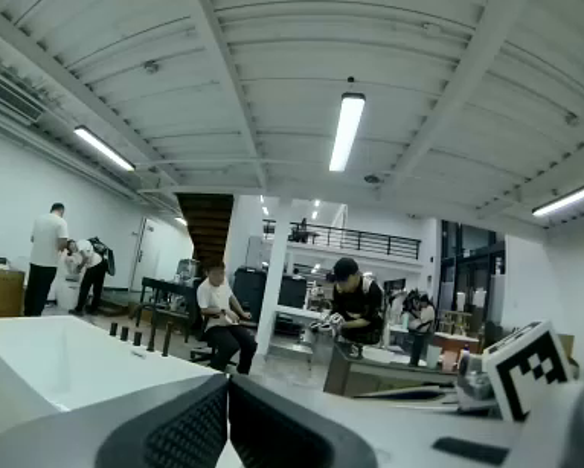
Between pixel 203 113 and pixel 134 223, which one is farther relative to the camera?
pixel 134 223

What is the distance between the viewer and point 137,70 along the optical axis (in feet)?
5.710

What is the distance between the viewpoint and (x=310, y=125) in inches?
106.22

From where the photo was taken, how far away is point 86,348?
0.961 metres

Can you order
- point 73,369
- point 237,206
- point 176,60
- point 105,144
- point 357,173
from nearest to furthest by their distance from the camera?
point 73,369 < point 176,60 < point 105,144 < point 357,173 < point 237,206

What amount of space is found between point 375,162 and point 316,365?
3102 millimetres

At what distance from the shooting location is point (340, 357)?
134.7 centimetres

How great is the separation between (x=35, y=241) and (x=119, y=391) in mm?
2443

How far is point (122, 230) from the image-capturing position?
14.685 feet

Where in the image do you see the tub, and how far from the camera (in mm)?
(66, 359), 913 mm

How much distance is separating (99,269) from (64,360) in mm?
2545

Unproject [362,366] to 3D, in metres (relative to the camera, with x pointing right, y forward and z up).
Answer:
(0.414, 1.161, -0.701)

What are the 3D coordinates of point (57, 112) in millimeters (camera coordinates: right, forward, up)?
(-2955, 1904, 1823)

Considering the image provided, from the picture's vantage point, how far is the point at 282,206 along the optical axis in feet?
13.049

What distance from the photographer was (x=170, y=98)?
7.199 feet

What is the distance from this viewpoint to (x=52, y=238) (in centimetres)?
181.7

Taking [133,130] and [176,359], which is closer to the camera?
[176,359]

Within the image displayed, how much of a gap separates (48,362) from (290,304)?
11.661 ft
